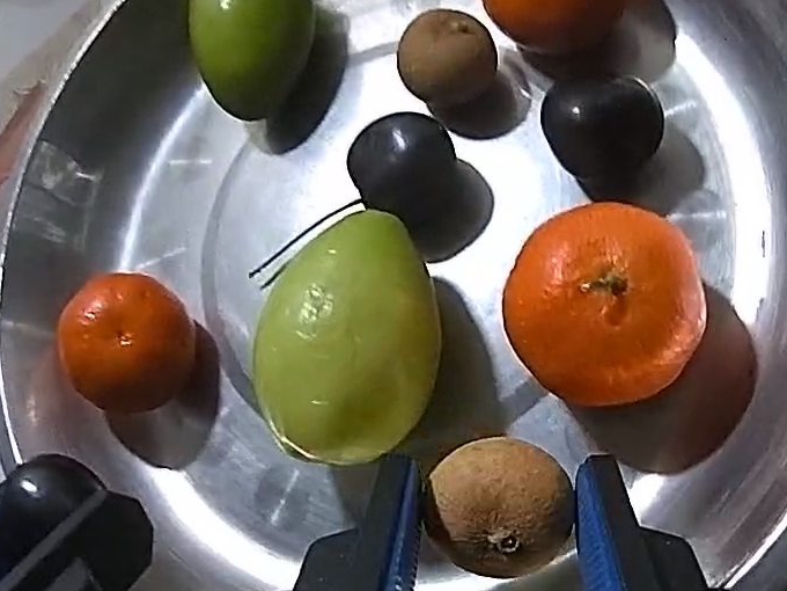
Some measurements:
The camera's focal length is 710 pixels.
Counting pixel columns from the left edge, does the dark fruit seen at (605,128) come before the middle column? no
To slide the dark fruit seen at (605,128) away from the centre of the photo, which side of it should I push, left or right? left
